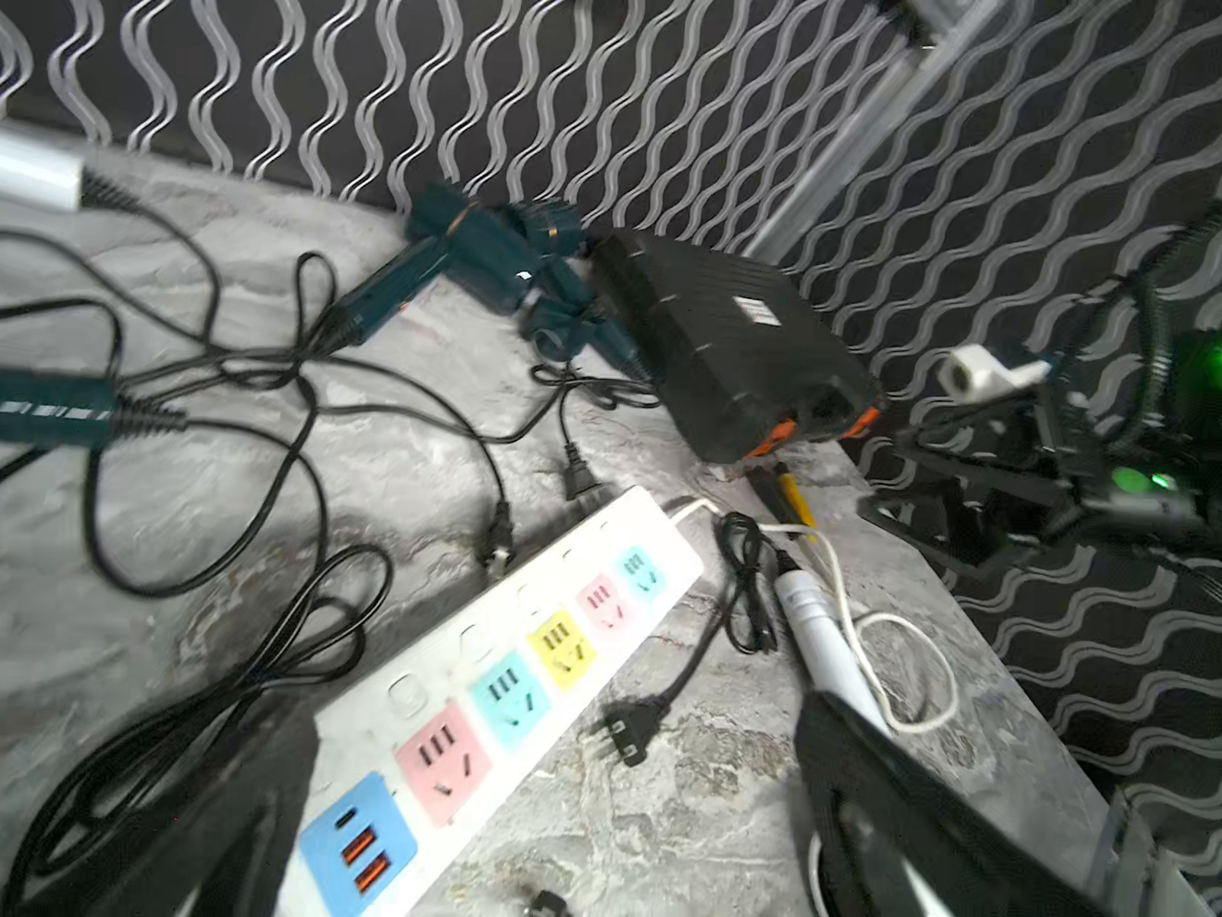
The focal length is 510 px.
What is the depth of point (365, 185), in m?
0.518
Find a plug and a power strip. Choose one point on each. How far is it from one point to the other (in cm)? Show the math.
Plug: pixel (632, 720), depth ~ 29.8 cm
Power strip: pixel (444, 727), depth ~ 23.2 cm
Difference in the image plane ~ 10.0 cm
Depth difference = 29.8 - 23.2 = 6.6 cm
Distance = sqrt(difference in the image plane**2 + depth difference**2) = sqrt(10.0**2 + 6.6**2) = 12.0 cm
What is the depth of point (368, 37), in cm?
43.4
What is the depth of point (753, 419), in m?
0.472
